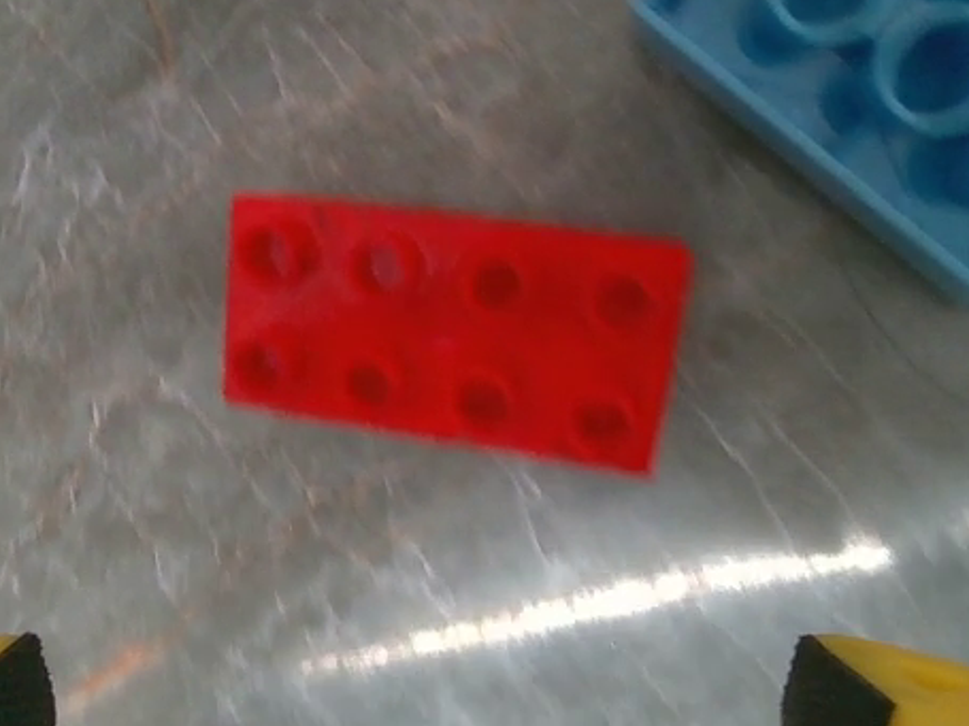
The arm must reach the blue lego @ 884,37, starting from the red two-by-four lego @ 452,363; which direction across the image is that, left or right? right
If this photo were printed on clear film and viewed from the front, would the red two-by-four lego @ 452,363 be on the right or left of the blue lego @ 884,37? left
